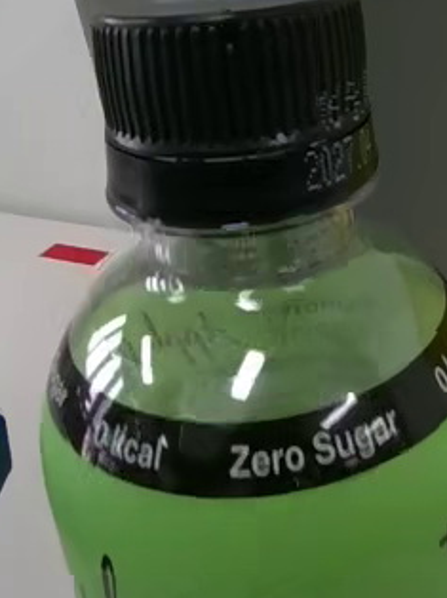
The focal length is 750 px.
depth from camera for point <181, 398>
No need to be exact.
0.08m
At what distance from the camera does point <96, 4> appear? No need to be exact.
0.22m
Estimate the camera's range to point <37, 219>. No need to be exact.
0.56m
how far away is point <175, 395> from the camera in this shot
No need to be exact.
0.08m
